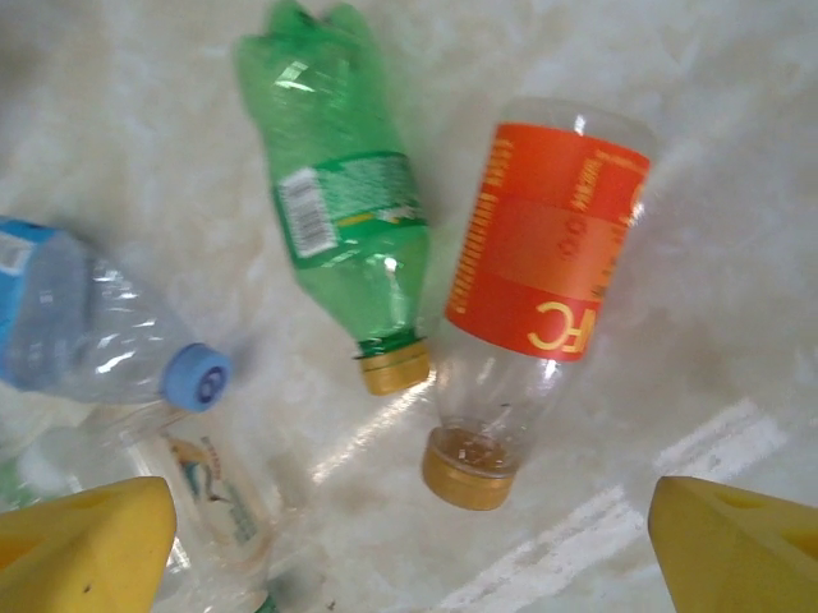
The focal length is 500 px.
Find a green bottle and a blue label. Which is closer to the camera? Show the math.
Green bottle: at (311, 75), depth ~ 19.2 cm
Blue label: at (21, 236), depth ~ 26.0 cm
Depths: 19.2 < 26.0
Answer: green bottle
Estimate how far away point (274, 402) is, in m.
0.272
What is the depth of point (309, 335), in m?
0.263
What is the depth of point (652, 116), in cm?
21.0
